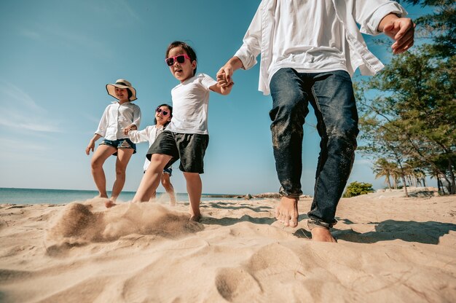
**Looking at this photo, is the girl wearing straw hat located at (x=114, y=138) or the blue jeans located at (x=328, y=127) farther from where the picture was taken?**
girl wearing straw hat

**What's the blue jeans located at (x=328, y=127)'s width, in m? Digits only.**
0.48

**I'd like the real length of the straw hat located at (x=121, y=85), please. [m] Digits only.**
0.38

